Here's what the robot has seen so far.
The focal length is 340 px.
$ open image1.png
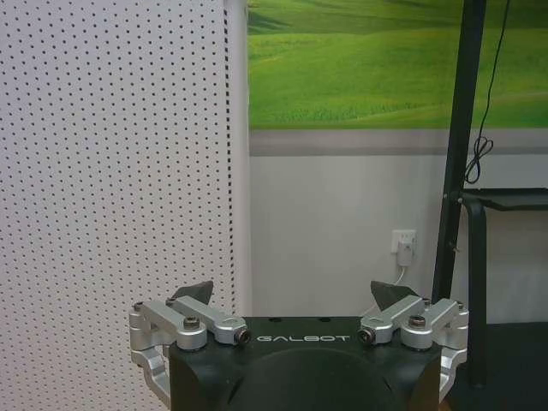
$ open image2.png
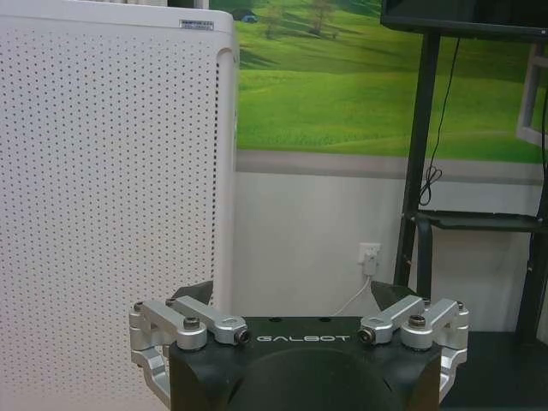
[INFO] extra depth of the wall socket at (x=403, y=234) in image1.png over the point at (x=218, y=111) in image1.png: 23.6 in
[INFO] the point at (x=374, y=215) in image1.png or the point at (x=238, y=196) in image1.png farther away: The point at (x=374, y=215) in image1.png
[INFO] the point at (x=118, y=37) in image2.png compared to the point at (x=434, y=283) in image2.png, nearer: The point at (x=118, y=37) in image2.png
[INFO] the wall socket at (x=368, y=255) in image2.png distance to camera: 52.0 in
